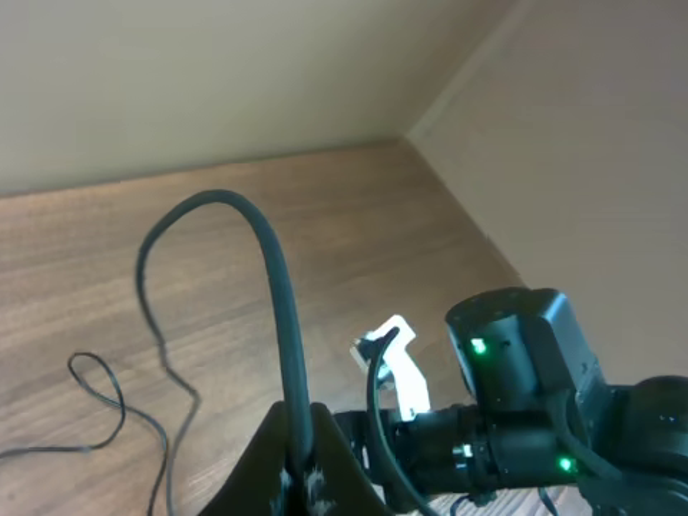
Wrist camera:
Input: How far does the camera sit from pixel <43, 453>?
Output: 38.6 cm
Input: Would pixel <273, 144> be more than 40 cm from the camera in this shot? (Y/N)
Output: Y
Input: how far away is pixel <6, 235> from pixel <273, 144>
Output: 40.8 cm
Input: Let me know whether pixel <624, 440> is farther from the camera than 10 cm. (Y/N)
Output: Y
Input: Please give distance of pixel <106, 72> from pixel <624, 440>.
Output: 53.2 cm
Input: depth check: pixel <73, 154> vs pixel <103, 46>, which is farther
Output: pixel <73, 154>
